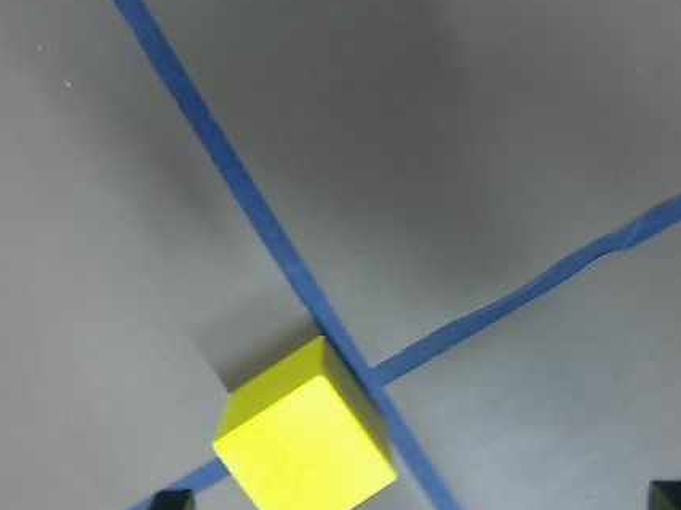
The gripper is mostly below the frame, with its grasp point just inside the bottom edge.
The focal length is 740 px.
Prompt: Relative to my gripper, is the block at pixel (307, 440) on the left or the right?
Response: Left

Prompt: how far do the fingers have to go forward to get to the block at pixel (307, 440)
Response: 11.9 centimeters

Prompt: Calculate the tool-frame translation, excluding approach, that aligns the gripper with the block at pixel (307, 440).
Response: 3.2 centimeters left, then 3.3 centimeters down

